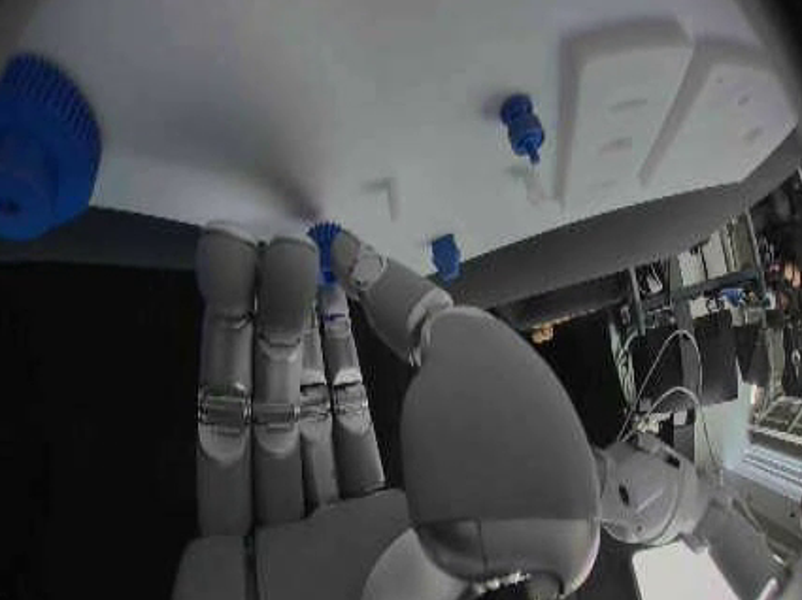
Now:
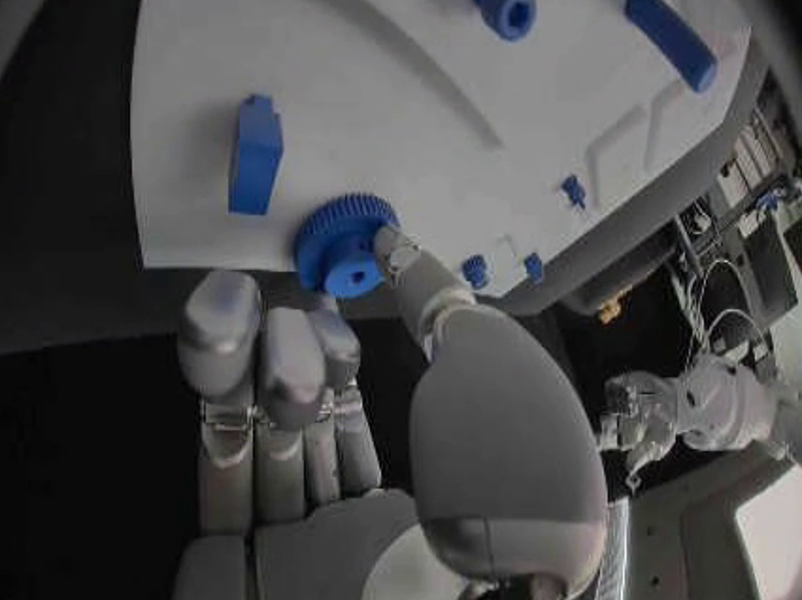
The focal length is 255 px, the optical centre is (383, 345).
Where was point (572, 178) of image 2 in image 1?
[526, 101]
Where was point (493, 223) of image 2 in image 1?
[340, 141]
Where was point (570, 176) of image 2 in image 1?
[523, 96]
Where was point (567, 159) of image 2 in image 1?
[514, 38]
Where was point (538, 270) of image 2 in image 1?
[448, 262]
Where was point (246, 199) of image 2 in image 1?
moved
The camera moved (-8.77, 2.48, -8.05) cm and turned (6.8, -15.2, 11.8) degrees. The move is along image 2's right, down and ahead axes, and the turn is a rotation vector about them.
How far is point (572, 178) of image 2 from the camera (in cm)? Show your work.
Match in image 1: (526, 101)
Lens distortion: too large to triangulate
Depth by eye ≈ 14.5 cm
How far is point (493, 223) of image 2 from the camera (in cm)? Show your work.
Match in image 1: (340, 141)
Lens distortion: too large to triangulate
Depth by eye ≈ 17.5 cm
